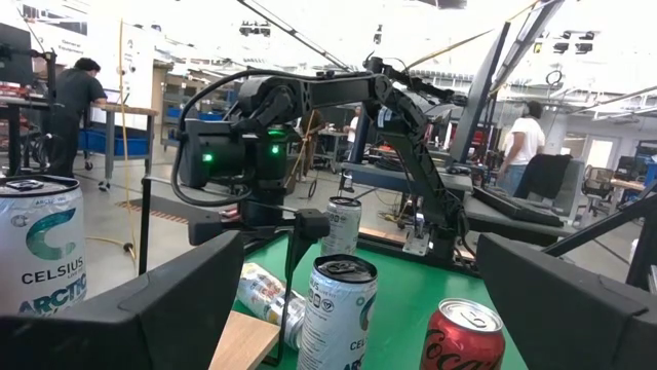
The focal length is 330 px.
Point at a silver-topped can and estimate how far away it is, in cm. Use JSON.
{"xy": [343, 210], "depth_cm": 52.1}
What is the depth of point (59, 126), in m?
3.095
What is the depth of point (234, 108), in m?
0.423
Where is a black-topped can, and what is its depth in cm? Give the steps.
Position in the image: (343, 276)
Opposite edges: (306, 309), (370, 319)
Apparent span = sqrt((370 - 306)**2 + (319 - 309)**2) = 65 px
Actual span ~ 5.2 cm
Depth = focal length * actual span / apparent span = 330 * 5.2 / 65 = 26.4 cm
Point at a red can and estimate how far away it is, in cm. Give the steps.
Position in the image: (464, 340)
Opposite edges: (426, 334), (502, 334)
Apparent span = 502 - 426 = 76 px
Actual span ~ 6.2 cm
Depth = focal length * actual span / apparent span = 330 * 6.2 / 76 = 26.9 cm
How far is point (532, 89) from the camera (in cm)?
465.1
